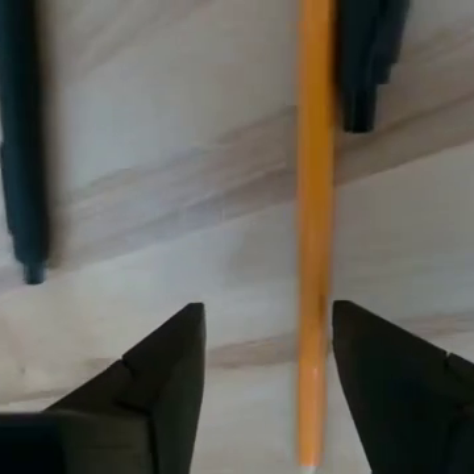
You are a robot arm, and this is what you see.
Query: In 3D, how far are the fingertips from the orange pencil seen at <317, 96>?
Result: That's about 54 mm.
